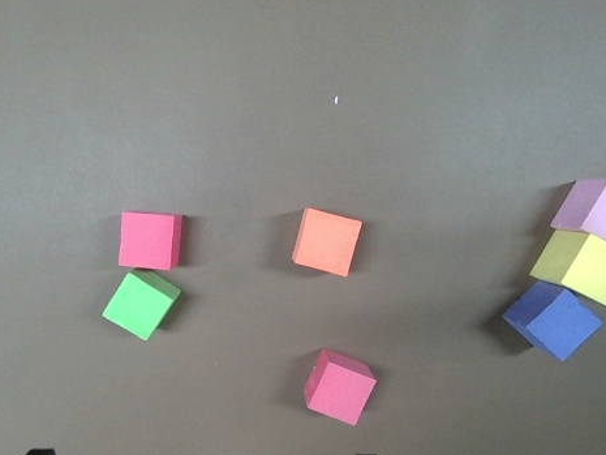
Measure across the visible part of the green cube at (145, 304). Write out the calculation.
Actual size ≈ 6.2 cm
Edge pixels: (118, 288), (165, 317)
Size in pixels = √((165 − 118)² + (317 − 288)²) = 55 px
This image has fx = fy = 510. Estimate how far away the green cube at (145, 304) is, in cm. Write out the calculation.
Depth = focal length × actual size ÷ size in pixels = 510 × 6.2 ÷ 55 = 57.5 cm
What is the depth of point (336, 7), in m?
0.563
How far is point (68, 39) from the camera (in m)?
0.586
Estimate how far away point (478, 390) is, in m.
0.629
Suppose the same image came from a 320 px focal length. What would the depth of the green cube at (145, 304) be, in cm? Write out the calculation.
Depth = focal length × actual size ÷ size in pixels = 320 × 6.2 ÷ 55 = 36.1 cm
